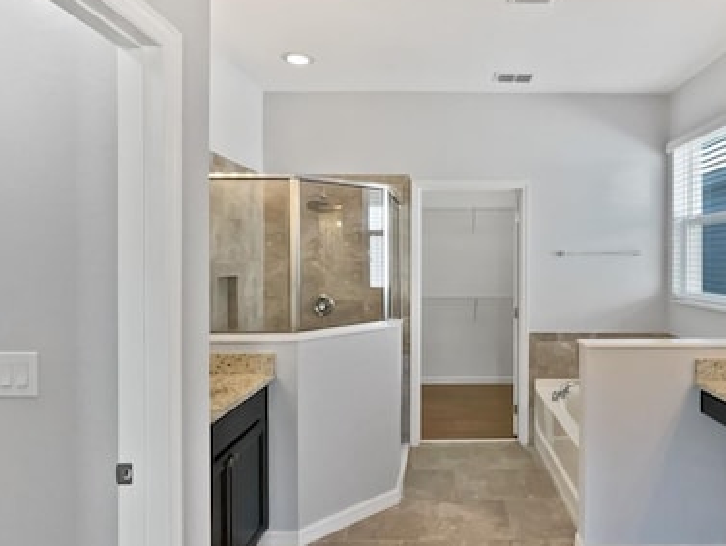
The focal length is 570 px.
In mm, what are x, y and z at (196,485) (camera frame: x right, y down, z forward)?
(-446, 592, 1683)

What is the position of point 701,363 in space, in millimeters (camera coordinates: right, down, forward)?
(1551, 413, 2365)

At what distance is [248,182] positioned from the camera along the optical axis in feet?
10.6

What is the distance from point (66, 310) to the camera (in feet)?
5.06

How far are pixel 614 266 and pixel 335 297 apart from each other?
218 centimetres

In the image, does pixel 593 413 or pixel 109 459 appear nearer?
pixel 109 459

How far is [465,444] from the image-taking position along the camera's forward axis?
169 inches

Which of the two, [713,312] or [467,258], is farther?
[467,258]

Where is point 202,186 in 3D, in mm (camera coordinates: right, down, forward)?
(-442, -246, 1740)

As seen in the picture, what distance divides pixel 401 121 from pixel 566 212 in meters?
1.40

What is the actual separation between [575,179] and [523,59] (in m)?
1.09

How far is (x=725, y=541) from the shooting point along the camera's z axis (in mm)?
2399

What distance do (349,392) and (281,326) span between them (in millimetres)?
509

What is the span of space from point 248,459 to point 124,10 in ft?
6.23

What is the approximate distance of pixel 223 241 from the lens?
3123mm

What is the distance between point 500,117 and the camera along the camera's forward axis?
162 inches

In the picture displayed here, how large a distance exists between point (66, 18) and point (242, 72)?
8.02 feet

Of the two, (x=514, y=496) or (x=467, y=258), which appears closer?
(x=514, y=496)

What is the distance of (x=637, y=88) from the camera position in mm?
3819

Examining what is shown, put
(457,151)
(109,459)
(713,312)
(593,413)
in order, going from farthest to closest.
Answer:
1. (457,151)
2. (713,312)
3. (593,413)
4. (109,459)

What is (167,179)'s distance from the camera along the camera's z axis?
4.89 feet

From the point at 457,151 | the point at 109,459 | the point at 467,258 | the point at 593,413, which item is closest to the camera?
the point at 109,459

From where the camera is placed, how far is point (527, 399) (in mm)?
4148
